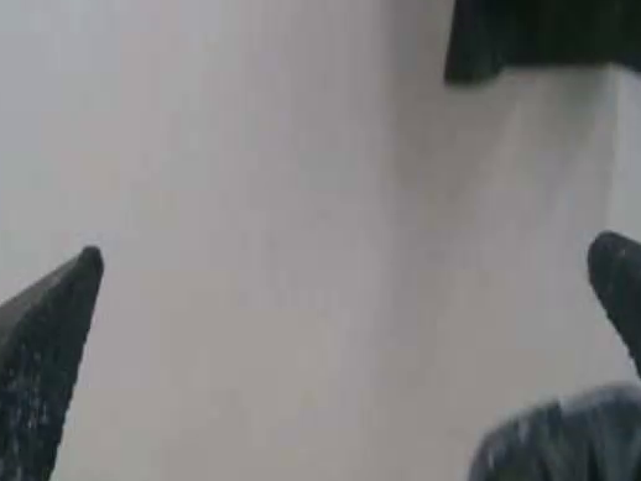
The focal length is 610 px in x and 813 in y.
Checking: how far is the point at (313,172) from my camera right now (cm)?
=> 43.6 cm
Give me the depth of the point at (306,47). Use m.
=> 0.411 m
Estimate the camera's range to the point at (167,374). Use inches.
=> 18.5 in
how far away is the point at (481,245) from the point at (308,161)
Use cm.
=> 16.1 cm
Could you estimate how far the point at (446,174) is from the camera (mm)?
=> 478 mm
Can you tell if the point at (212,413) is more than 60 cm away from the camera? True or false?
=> False
